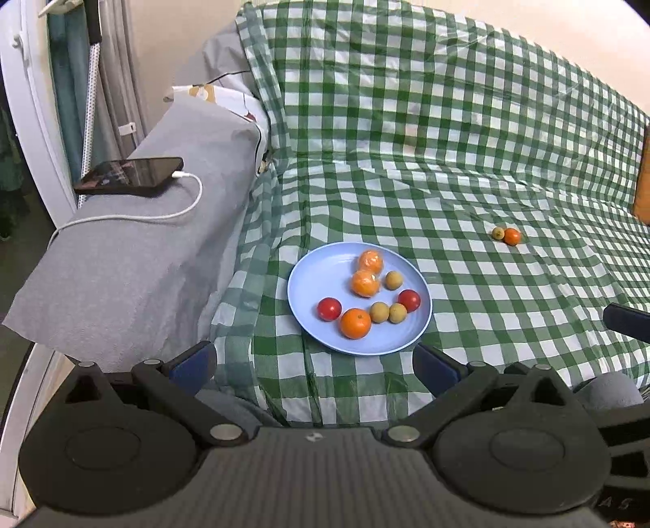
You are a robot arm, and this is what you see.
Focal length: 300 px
Is the grey sofa armrest at <135, 260> or the light blue plate at <317, 284> the nearer one?
(1) the grey sofa armrest
(2) the light blue plate
(1) the grey sofa armrest
Is the black phone at <130, 175> or the point at <523, 83> the nearer one?
(1) the point at <523, 83>
(2) the black phone at <130, 175>
(2) the black phone at <130, 175>
Is the small yellow-green fruit at <497, 232> or the point at <381, 414> the nearer one?
(1) the point at <381, 414>
(2) the small yellow-green fruit at <497, 232>
(1) the point at <381, 414>
Is the point at <397, 258> or the point at <521, 142> the nearer one?
(1) the point at <397, 258>
(2) the point at <521, 142>
(1) the point at <397, 258>
Is the point at <511, 165> or the point at <395, 52> the nearer one?
(1) the point at <395, 52>
(2) the point at <511, 165>
(1) the point at <395, 52>
Work out how far the point at <124, 347> is from the camera's viewpoint.
(1) 0.045 metres
(2) 0.021 metres
(3) 0.214 metres
(4) 0.098 metres
(3) 0.214 metres
Let me check the distance from the light blue plate at <317, 284> to the black phone at <130, 175>.
(1) 0.498 metres
(2) 1.393 metres
(3) 0.833 metres
(4) 0.298 metres
(4) 0.298 metres
